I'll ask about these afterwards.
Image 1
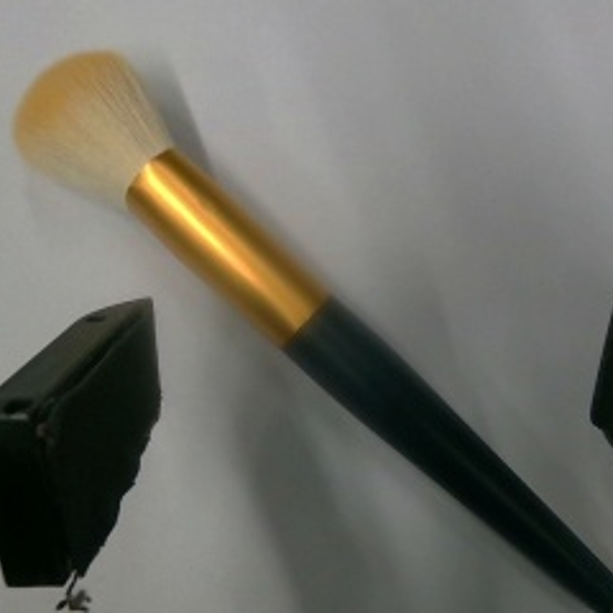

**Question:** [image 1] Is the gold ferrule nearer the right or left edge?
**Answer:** Left

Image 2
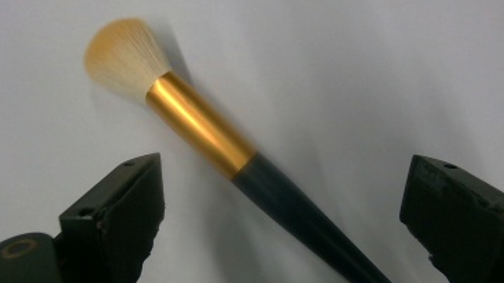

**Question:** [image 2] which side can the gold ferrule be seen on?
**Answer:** Left

